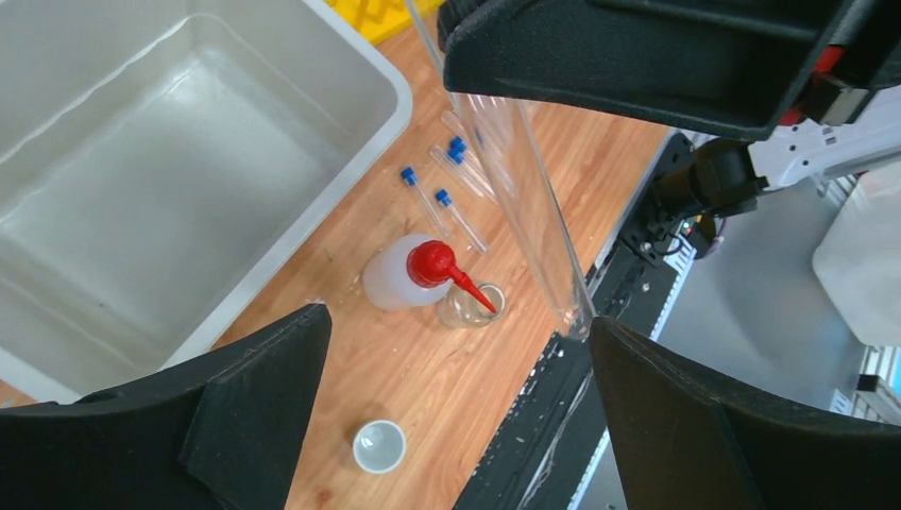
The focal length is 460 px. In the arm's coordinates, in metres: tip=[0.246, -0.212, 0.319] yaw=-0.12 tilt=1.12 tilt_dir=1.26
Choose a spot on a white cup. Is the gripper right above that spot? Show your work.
White cup: pixel (379, 445)
Where the gripper would land: (340, 340)
Gap right in the image ≈ 0.038 m
Gap up in the image ≈ -0.092 m
Image right, in the arm's axes = (cos(yaw), sin(yaw)) = (cos(-0.12), sin(-0.12)) = (0.993, -0.120)
Image up, in the arm's axes = (-sin(yaw), cos(yaw)) = (0.120, 0.993)
Move = gap right × image right + gap up × image up = 0.038 × (0.993, -0.120) + (-0.092) × (0.120, 0.993) = (0.027, -0.096) m
Target = tip + move = (0.246, -0.212) + (0.027, -0.096) = (0.273, -0.308) m
Length of the move = √(0.027² + (-0.096)²) = 0.100 m
Lined up (within 0.02 m)? 0.100 ≥ 0.02, so no
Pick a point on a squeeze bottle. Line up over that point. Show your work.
Squeeze bottle: pixel (409, 271)
Where the gripper would land: (340, 340)
Gap right in the image ≈ 0.033 m
Gap up in the image ≈ 0.049 m
Image right, in the arm's axes = (cos(yaw), sin(yaw)) = (cos(-0.12), sin(-0.12)) = (0.993, -0.120)
Image up, in the arm's axes = (-sin(yaw), cos(yaw)) = (0.120, 0.993)
Move = gap right × image right + gap up × image up = 0.033 × (0.993, -0.120) + 0.049 × (0.120, 0.993) = (0.039, 0.045) m
Target = tip + move = (0.246, -0.212) + (0.039, 0.045) = (0.285, -0.167) m
Length of the move = √(0.039² + 0.045²) = 0.060 m
Lined up before the move (within 0.02 m)? 0.060 ≥ 0.02, so no
